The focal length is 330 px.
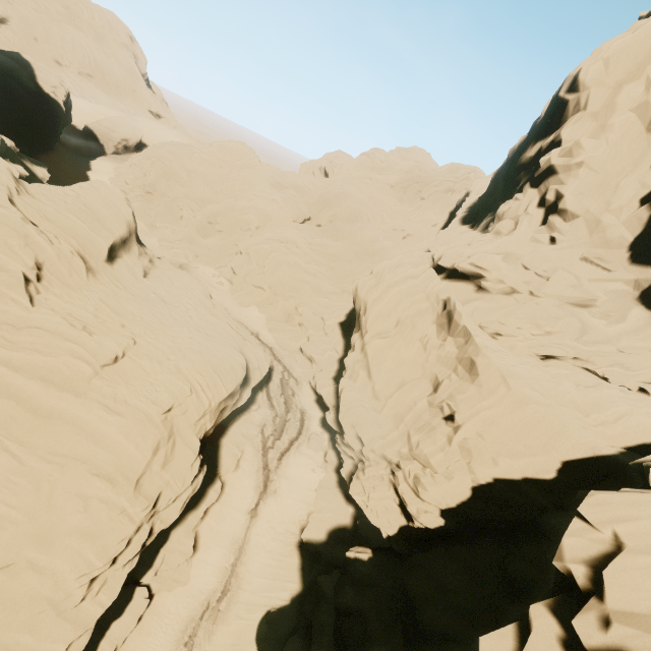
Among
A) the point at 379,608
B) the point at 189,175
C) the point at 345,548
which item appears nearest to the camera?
the point at 379,608

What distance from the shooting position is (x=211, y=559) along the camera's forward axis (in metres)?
22.0

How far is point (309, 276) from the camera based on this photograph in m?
41.0

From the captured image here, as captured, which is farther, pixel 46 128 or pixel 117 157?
pixel 117 157

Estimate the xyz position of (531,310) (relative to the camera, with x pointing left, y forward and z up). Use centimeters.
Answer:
(-1279, 2022, 92)

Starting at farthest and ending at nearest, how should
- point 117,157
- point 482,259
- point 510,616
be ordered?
point 117,157 → point 482,259 → point 510,616

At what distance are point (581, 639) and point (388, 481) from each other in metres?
13.2

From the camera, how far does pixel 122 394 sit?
16594mm

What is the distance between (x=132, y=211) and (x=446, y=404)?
96.2ft

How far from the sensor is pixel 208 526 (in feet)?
75.3

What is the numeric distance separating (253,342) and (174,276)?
900 cm

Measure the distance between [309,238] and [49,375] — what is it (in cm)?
3401

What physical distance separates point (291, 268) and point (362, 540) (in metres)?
29.2

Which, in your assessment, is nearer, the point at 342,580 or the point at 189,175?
the point at 342,580

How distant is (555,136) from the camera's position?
18781 mm

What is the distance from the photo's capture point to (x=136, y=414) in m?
16.4

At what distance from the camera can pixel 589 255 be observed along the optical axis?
19422 mm

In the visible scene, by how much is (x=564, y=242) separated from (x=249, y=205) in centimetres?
3793

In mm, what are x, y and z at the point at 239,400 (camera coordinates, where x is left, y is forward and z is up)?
(6643, 25156, -5778)

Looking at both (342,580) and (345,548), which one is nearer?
(342,580)

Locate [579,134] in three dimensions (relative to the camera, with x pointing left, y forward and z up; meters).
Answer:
(-13.75, 17.64, 10.34)

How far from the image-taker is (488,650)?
8.58 metres

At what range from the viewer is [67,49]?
7494 centimetres
